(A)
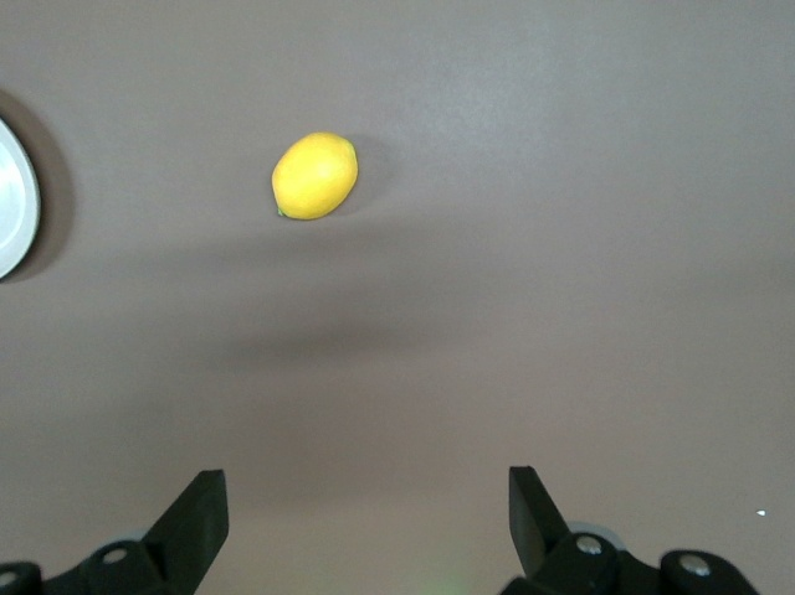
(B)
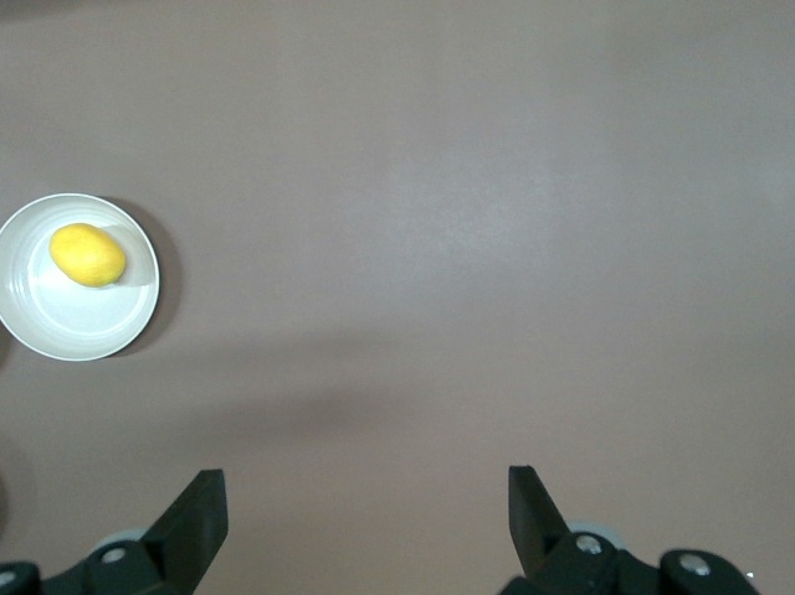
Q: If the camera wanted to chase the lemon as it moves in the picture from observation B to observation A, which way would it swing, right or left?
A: Right
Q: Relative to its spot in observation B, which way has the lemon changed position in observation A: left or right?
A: Right
